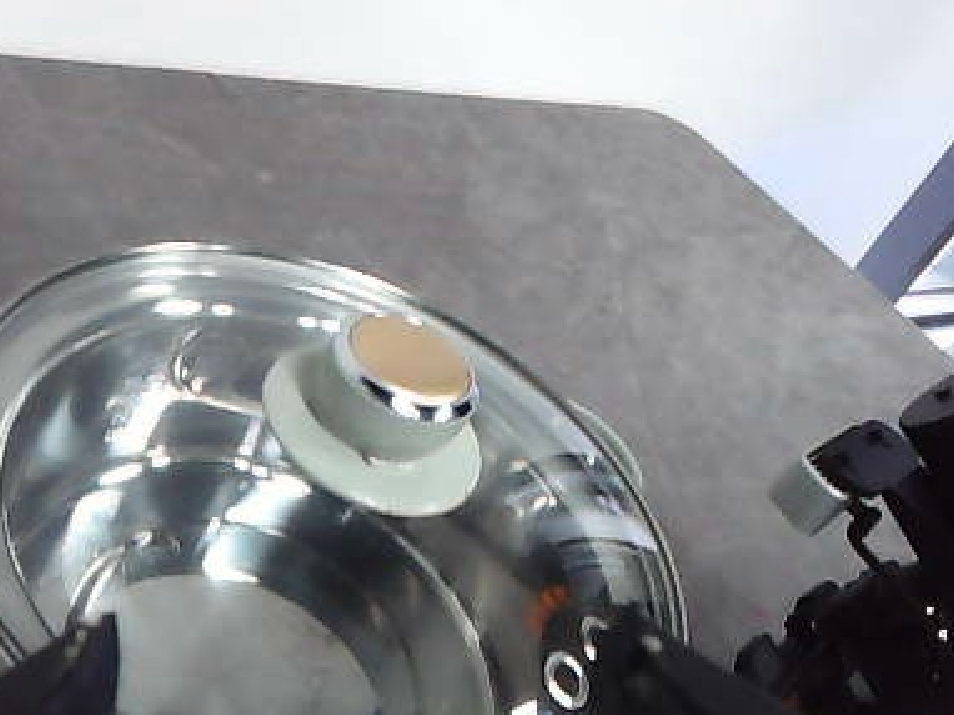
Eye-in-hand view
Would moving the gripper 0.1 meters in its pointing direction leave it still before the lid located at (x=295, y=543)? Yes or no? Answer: Yes.
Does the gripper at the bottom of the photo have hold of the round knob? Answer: No, the dark gripper fingers at the bottom edge are apart and are not closed on the knob.
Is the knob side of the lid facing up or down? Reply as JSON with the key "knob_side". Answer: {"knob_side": "up"}
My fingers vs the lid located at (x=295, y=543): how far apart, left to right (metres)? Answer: 0.026 meters to the left.
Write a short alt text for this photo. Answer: A shiny see-through lid with a pale green, gold-topped knob sits on a grey table near black robot parts.
